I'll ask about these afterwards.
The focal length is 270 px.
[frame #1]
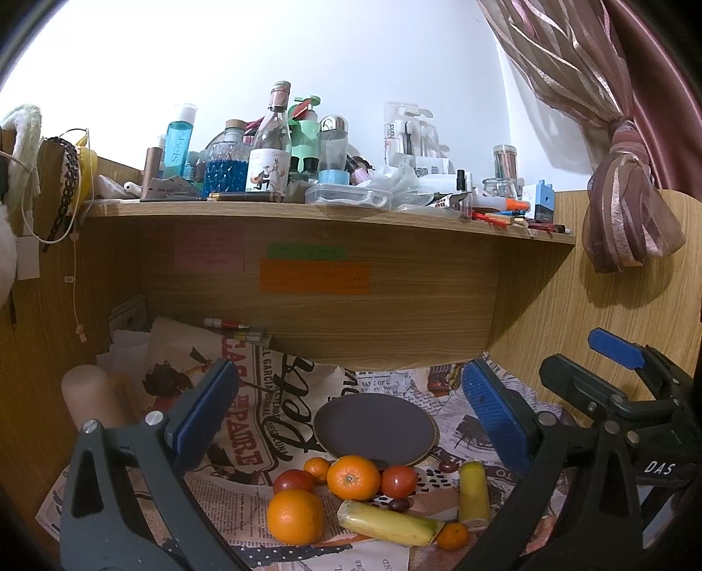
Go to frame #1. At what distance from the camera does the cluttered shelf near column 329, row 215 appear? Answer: About 0.268 m.
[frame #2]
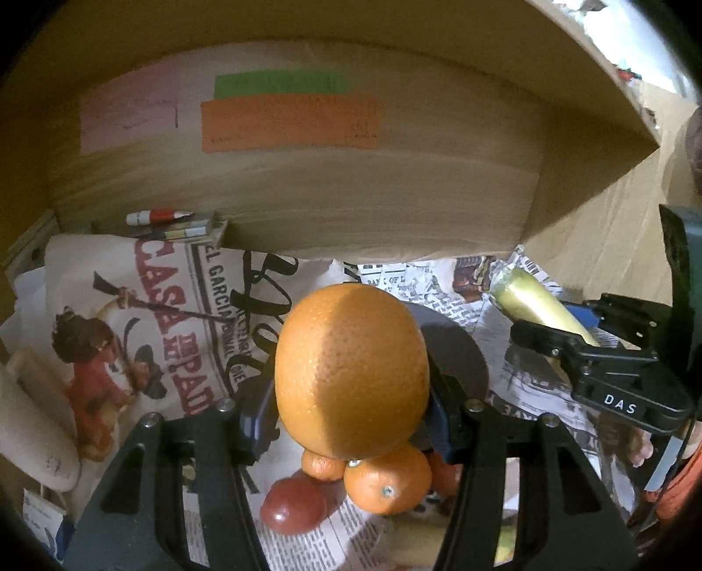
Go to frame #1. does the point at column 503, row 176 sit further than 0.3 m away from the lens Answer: Yes.
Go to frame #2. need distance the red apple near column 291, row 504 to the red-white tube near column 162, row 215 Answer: About 0.309 m.
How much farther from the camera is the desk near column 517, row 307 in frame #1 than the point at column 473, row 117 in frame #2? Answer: 0.207 m.
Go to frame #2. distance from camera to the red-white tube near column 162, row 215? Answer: About 0.248 m.
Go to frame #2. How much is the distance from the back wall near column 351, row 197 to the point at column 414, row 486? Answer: About 0.310 m.
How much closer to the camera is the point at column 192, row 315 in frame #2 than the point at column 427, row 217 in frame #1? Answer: 0.071 m.
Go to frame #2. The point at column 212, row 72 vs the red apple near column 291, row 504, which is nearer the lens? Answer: The red apple near column 291, row 504.
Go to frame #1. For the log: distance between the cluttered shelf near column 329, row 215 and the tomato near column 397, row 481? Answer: About 0.313 m.
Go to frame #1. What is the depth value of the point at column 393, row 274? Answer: About 0.525 m.
